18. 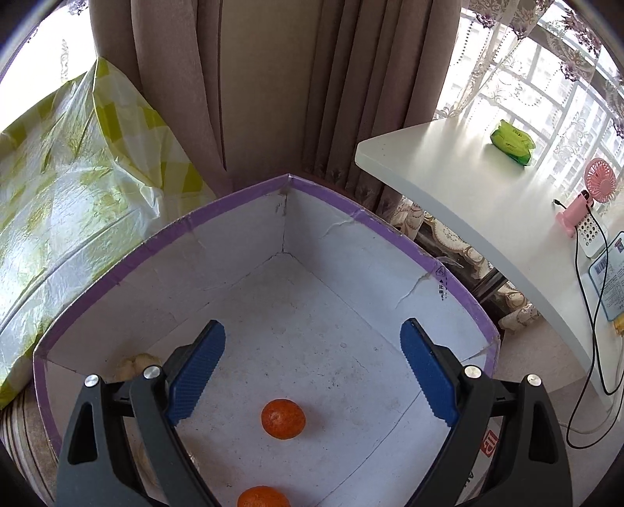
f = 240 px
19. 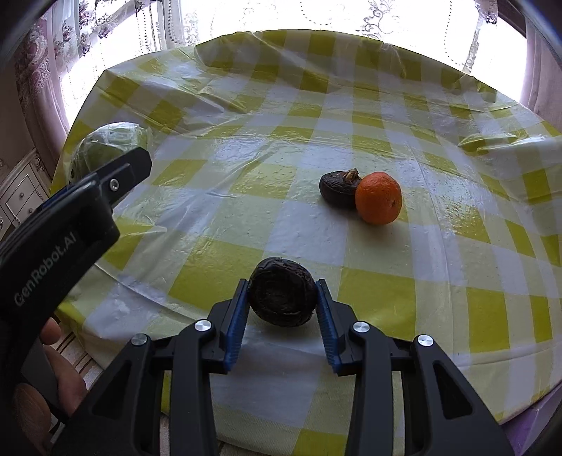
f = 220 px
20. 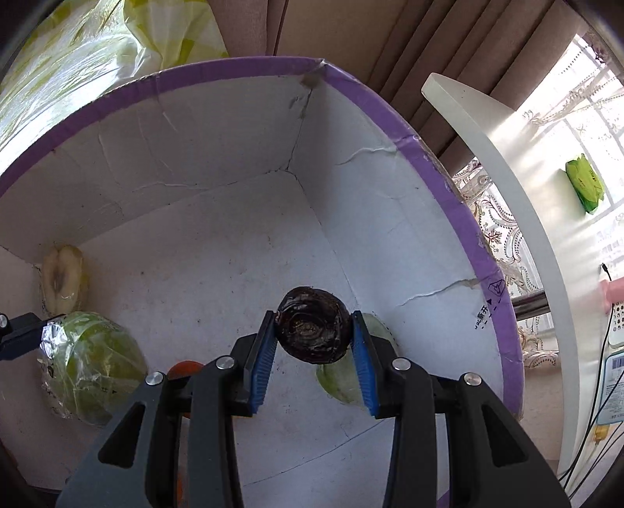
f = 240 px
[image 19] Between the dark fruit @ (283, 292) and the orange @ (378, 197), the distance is 9.8 cm.
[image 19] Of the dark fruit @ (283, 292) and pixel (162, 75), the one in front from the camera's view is the dark fruit @ (283, 292).
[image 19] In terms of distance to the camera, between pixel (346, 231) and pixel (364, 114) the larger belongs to pixel (364, 114).
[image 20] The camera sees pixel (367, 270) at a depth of 17.4 cm.
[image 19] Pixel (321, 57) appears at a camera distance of 36.6 cm.
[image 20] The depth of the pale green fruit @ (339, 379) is 13.2 cm.
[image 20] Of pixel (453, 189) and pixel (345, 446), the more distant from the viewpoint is pixel (345, 446).
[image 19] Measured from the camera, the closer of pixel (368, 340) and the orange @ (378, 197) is pixel (368, 340).
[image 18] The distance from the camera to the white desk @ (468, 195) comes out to 23.6 cm.
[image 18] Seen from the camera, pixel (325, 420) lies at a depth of 19.5 cm.
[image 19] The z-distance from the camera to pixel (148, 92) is 26.7 cm.
